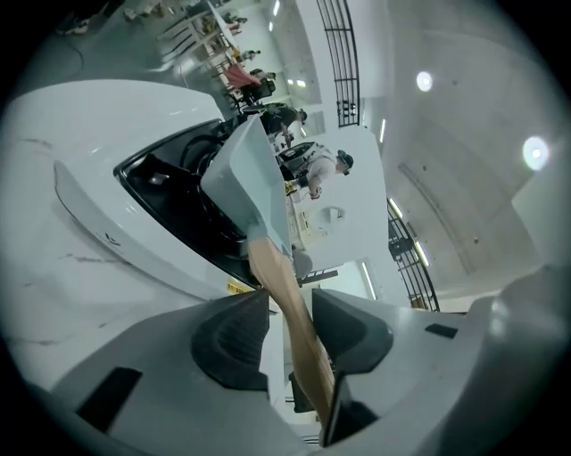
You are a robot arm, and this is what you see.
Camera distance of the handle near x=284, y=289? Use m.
0.09 m
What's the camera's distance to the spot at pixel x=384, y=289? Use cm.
297 cm
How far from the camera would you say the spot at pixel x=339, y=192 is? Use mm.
2430 mm
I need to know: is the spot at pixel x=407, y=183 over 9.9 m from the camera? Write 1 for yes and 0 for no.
0
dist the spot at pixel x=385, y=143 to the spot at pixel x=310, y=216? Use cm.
487 cm
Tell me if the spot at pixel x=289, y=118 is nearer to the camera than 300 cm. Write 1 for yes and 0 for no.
1
